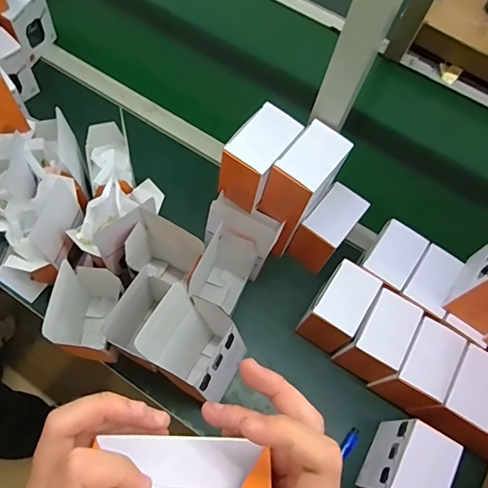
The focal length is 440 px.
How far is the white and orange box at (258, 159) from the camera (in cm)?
61.5
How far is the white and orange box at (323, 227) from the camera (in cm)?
70.1
